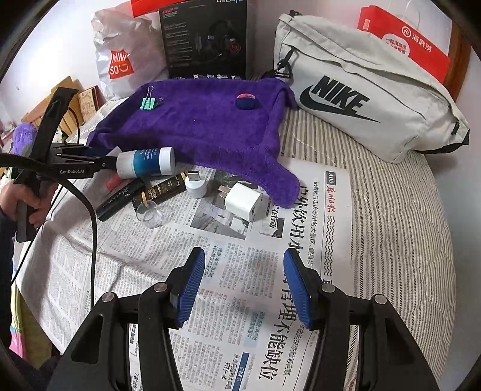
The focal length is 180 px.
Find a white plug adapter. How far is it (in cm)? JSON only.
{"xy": [243, 200], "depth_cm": 17.7}
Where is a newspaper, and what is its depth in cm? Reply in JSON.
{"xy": [243, 337], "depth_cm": 13.0}
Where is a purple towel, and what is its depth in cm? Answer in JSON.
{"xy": [197, 118], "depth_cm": 28.5}
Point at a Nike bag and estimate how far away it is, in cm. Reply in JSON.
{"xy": [354, 82], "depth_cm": 19.7}
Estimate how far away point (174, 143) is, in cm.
21.0
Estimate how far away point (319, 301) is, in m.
0.070
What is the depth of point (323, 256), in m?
0.169
